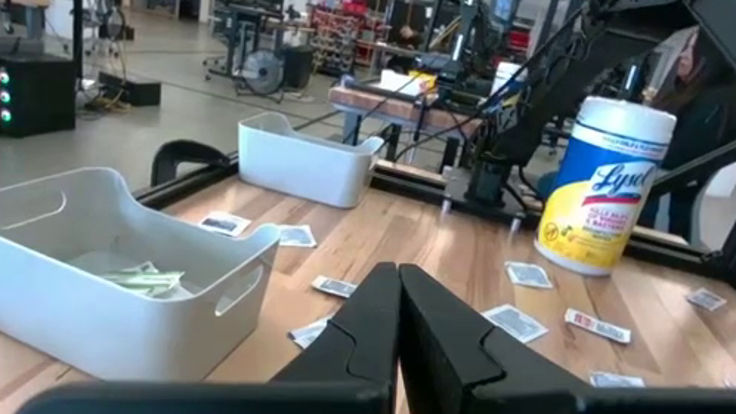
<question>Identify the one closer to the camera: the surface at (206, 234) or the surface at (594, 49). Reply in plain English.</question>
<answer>The surface at (206, 234), I think.</answer>
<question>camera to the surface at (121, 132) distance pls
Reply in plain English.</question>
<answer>About 3319 mm from the camera.</answer>
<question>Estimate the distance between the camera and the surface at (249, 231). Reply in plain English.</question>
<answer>It's 542 mm away.</answer>
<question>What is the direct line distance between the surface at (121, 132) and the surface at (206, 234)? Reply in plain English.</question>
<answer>3371 mm</answer>
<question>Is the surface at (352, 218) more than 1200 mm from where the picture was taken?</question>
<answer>No</answer>
